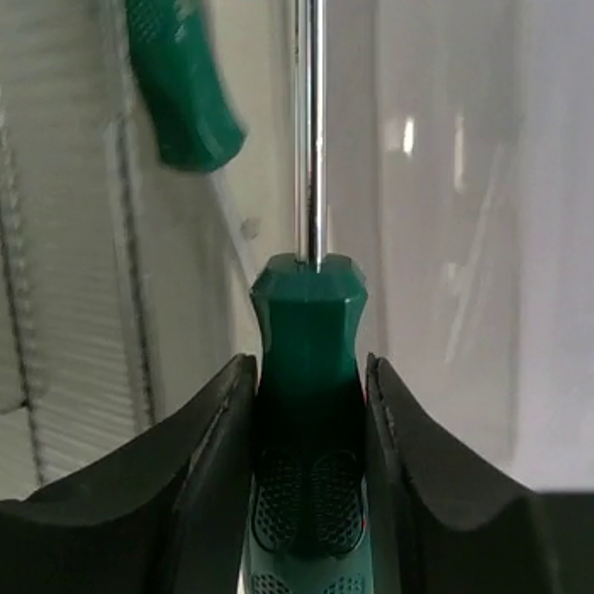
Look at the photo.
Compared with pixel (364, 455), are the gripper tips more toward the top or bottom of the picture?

Top.

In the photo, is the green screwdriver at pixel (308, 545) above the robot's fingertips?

No.

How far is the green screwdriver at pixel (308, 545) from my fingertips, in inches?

1.5 in.

